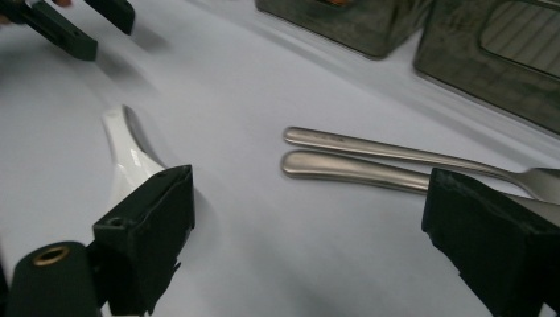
Is the point at x=90, y=102 at a shallower depth than the white spoon at pixel x=128, y=152? no
Tell me the distance from the camera to the metal handles at pixel x=357, y=169. (Unit: m) Digits only. 0.158
I need to know if the point at x=411, y=287 is closer than 0.2 m to the camera. yes
Do you think the point at x=443, y=230 or the point at x=42, y=27 is closer to the camera? point at x=443, y=230
What depth does the camera see the point at x=56, y=95 at (m)? Digits only. 0.237
Report the depth value at the point at x=407, y=219. (Unit: m) Digits only. 0.142
